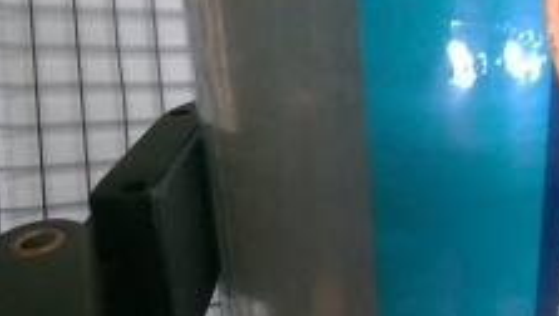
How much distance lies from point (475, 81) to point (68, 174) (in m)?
0.17

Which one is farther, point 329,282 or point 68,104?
point 68,104

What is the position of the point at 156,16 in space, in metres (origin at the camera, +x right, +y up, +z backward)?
(-0.044, 0.053, -0.216)

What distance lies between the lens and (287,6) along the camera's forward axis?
6.3 centimetres

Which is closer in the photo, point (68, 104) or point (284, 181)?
point (284, 181)

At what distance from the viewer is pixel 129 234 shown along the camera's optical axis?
0.08m

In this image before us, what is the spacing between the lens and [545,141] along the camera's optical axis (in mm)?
64

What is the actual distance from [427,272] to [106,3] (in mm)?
179

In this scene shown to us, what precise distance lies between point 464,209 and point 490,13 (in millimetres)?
23

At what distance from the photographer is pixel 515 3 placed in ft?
0.19

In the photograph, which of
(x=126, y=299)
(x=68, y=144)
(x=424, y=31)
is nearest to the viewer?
(x=424, y=31)

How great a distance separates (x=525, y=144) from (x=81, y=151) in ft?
0.55

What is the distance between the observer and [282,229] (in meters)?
0.07

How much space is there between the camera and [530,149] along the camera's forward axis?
6.3cm

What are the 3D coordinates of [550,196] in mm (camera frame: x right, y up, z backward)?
(35, -5, -66)

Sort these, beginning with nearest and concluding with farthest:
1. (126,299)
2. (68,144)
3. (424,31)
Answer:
1. (424,31)
2. (126,299)
3. (68,144)

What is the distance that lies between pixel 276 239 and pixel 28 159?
5.78 inches

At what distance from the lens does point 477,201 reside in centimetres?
6.4

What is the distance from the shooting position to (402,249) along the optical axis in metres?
0.07

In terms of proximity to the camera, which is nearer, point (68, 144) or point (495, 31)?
point (495, 31)

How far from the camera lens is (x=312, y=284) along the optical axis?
0.235 ft

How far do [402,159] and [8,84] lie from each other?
0.17m

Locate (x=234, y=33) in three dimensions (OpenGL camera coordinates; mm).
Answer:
(-5, 15, -69)
